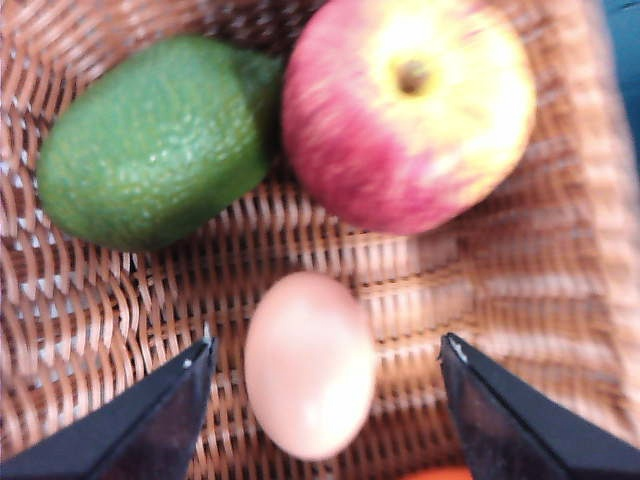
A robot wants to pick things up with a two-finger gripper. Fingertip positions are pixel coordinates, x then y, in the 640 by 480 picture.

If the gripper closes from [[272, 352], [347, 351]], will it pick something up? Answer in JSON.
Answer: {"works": false, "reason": "too_narrow"}

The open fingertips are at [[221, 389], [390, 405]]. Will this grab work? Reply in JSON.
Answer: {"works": true}

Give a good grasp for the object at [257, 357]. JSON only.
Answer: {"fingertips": [[220, 351], [398, 352]]}

